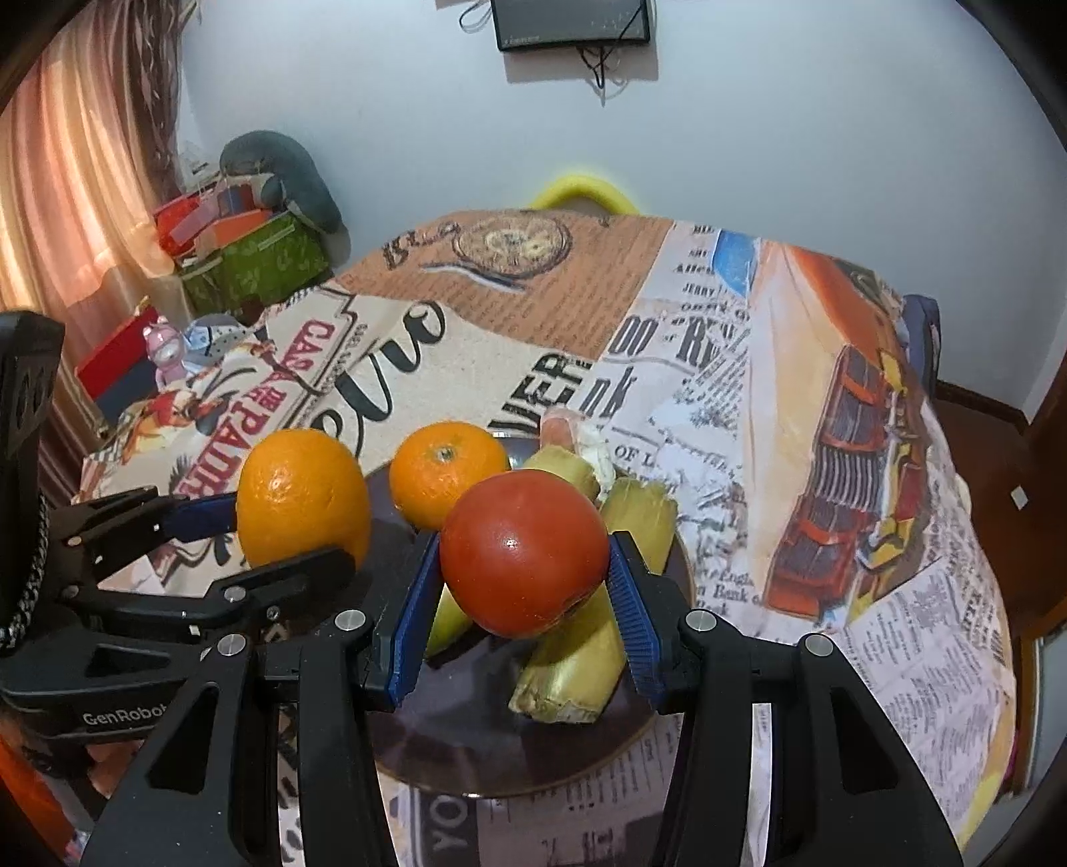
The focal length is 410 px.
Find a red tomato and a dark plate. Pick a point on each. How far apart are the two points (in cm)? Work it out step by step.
Red tomato: at (524, 546), depth ~ 9.8 cm
Dark plate: at (453, 739), depth ~ 13.8 cm
Gap across the image ~ 10.3 cm
Depth gap = 13.8 - 9.8 = 4.0 cm
Straight-line distance = sqrt(gap across the image**2 + depth gap**2) = sqrt(10.3**2 + 4.0**2) = 11.0 cm
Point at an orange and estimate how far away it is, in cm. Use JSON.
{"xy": [301, 489], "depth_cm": 13.1}
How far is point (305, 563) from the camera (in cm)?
11.6
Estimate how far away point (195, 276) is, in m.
1.053
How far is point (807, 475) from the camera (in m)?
0.210
